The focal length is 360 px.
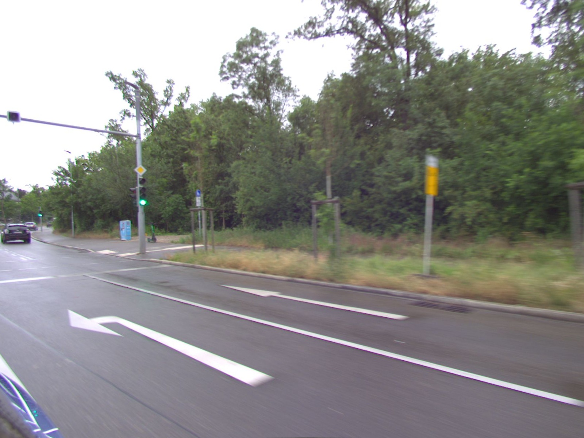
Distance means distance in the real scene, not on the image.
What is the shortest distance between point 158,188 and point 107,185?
16.9ft

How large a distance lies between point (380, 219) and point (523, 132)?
7086 mm

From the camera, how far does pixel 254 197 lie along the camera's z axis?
21.5 meters

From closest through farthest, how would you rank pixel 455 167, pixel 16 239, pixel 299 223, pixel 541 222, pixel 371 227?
pixel 541 222 → pixel 455 167 → pixel 371 227 → pixel 299 223 → pixel 16 239

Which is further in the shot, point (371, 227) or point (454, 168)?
point (371, 227)

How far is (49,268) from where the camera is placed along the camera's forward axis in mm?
13652

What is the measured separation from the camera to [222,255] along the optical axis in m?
12.6

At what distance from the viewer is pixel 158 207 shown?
122ft

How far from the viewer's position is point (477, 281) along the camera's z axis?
6600 mm

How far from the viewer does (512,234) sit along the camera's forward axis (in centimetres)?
1284

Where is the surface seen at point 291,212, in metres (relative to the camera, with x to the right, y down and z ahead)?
(-0.02, -0.34, 19.00)

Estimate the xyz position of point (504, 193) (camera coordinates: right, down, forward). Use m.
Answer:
(8.07, -0.93, 13.39)

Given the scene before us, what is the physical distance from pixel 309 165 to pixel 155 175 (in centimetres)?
3158

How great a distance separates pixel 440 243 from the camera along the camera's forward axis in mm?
13347

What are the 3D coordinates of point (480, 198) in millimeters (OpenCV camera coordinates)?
(7107, -766, 13360)

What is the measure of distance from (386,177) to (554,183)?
611 cm

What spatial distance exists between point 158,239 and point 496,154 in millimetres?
22552

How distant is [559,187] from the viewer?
1202 cm

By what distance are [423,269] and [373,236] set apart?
6.69m

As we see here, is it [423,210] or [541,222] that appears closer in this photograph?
[541,222]

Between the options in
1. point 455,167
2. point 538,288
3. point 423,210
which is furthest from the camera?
point 423,210

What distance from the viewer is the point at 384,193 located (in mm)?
16816

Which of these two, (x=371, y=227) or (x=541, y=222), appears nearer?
(x=541, y=222)
